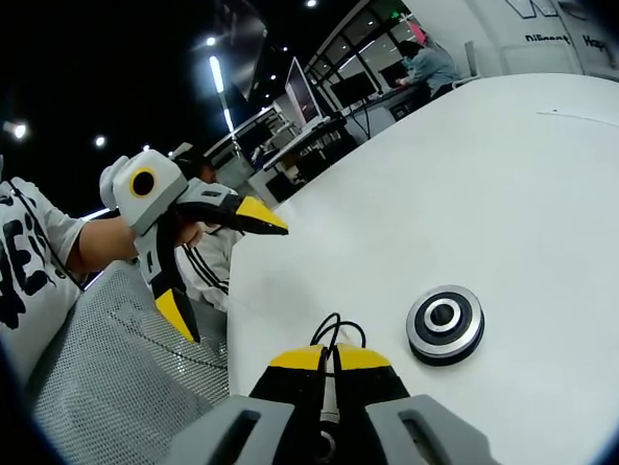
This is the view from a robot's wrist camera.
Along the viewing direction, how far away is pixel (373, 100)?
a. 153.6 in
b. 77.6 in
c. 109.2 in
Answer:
b.
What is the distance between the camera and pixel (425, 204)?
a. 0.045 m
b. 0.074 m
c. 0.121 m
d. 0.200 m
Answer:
d.
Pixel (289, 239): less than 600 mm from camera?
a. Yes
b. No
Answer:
a.
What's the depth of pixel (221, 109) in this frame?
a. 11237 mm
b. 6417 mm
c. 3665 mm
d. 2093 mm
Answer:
c.
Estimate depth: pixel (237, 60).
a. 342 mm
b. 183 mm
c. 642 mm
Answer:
c.
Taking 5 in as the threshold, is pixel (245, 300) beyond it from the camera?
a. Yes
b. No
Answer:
a.
